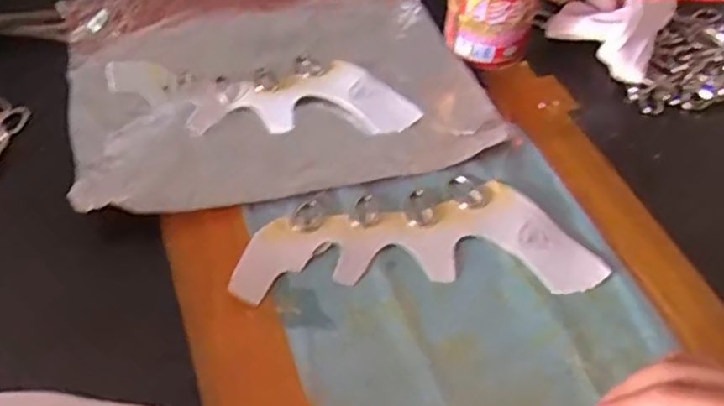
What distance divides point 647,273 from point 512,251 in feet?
0.267

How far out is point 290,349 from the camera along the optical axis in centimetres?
36.9

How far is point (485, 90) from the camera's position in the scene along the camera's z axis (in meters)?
0.516

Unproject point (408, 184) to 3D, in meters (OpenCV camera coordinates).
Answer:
(0.031, -0.013, 0.451)

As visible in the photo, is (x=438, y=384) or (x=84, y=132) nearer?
(x=438, y=384)

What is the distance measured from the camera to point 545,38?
55.7 cm

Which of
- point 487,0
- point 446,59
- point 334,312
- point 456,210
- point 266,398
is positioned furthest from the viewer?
point 446,59

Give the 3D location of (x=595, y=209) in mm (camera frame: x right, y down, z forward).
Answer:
(152, 4, 440)

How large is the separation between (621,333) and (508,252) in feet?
0.261

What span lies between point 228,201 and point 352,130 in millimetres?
108

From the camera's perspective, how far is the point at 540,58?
54.9 cm

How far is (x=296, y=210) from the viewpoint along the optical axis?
43.3 centimetres

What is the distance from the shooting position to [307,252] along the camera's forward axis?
40.8 cm

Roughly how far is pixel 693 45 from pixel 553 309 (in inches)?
11.65

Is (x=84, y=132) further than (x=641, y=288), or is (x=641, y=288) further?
(x=84, y=132)

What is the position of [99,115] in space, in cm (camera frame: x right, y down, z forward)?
(-19.0, -6.4, 48.7)

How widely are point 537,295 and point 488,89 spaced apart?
0.189 m

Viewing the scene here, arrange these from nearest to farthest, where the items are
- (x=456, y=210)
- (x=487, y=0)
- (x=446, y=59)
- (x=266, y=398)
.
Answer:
(x=266, y=398)
(x=456, y=210)
(x=487, y=0)
(x=446, y=59)

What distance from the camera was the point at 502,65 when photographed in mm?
537

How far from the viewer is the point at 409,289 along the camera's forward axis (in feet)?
1.307

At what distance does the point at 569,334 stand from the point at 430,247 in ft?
0.315

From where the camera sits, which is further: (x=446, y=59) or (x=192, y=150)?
(x=446, y=59)

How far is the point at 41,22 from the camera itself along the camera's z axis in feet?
1.732
